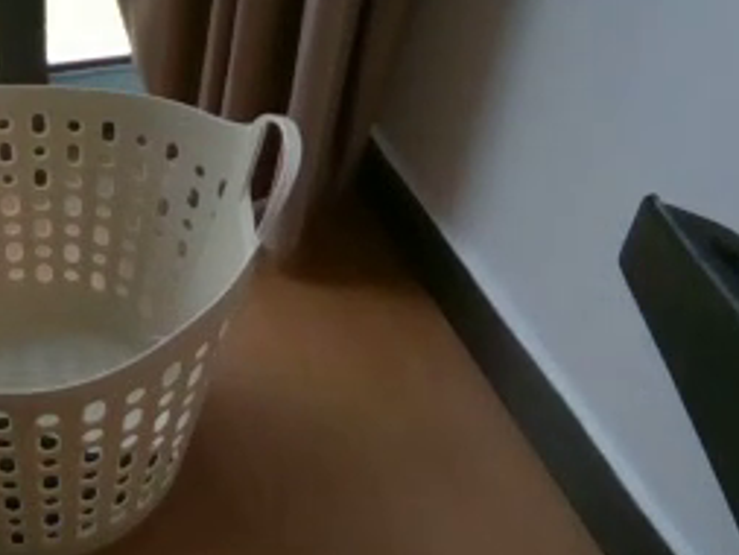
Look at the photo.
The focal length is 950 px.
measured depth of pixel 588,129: 106 cm.
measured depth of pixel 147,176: 95 cm.
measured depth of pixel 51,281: 100 cm.
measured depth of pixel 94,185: 97 cm.
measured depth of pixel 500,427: 113 cm.
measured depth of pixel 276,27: 104 cm.
